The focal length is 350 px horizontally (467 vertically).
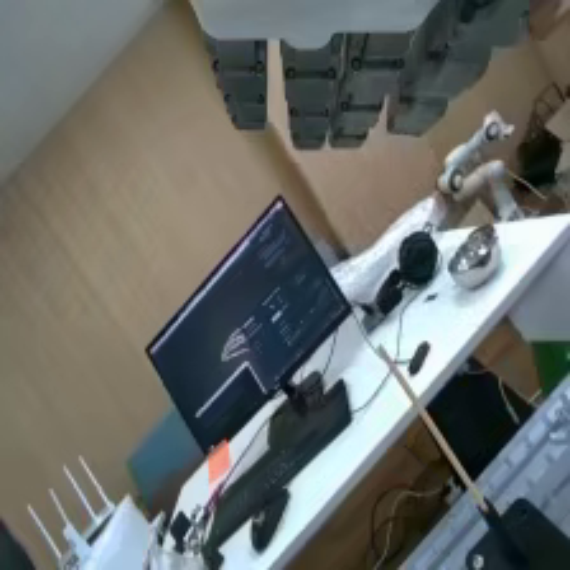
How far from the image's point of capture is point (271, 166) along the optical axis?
293.7 centimetres

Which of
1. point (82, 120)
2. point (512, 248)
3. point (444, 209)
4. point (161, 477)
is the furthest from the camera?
point (82, 120)

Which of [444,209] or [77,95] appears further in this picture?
[77,95]

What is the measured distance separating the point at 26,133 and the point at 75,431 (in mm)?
1773

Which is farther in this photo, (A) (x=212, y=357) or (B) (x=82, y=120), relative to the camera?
(B) (x=82, y=120)

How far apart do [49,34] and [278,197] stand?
2076 mm

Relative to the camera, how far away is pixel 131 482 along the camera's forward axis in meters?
2.833

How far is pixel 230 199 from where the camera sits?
114.54 inches

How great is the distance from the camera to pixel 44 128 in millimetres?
2698

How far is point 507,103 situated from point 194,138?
106.82 inches

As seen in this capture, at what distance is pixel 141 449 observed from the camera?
101.35 inches

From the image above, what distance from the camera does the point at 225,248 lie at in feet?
9.543

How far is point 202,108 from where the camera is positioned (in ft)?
9.395

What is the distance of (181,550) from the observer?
0.943m

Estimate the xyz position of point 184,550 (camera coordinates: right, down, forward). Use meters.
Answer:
(-0.282, 0.547, 0.938)

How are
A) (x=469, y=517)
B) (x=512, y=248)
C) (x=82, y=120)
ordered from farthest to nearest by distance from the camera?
(x=82, y=120) > (x=512, y=248) > (x=469, y=517)

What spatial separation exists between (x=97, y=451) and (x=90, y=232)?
4.391ft

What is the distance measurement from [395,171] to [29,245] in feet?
9.747

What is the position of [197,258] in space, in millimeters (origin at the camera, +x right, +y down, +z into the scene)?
(-755, -159, 2886)

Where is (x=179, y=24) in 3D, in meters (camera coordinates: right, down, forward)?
(-0.892, -1.600, 2.826)

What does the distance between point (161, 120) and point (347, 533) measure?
259.6cm

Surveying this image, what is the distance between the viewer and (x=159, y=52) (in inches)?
110.85

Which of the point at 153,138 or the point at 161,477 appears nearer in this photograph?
the point at 161,477
